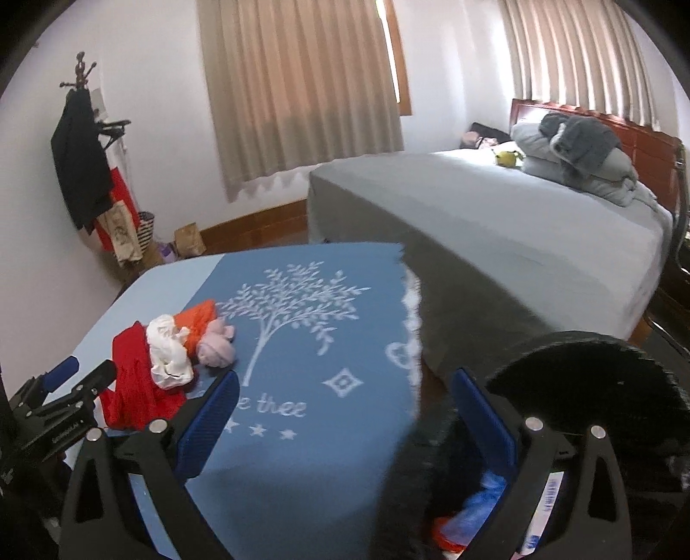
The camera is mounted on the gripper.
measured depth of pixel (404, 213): 0.727 meters.
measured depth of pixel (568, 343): 0.180 meters.
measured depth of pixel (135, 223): 1.146 meters.
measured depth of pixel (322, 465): 0.162 meters.
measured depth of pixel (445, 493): 0.129 meters.
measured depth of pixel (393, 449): 0.166 meters.
